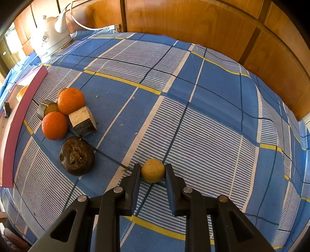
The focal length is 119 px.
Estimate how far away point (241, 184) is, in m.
0.115
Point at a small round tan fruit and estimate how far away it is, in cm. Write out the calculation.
Pixel: (152, 170)
Edge pixels: (152, 158), (152, 183)
Apparent size = 183 - 158 = 25 px
Real size ≈ 2.4 cm
Depth = focal length · real size / apparent size = 119 · 2.4 / 25 = 11.4 cm
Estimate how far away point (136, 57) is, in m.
0.200
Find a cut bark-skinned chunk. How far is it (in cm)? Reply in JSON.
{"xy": [83, 121], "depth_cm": 11.4}
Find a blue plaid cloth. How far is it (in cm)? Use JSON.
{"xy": [213, 108], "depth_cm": 15.6}
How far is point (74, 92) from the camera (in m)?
0.127
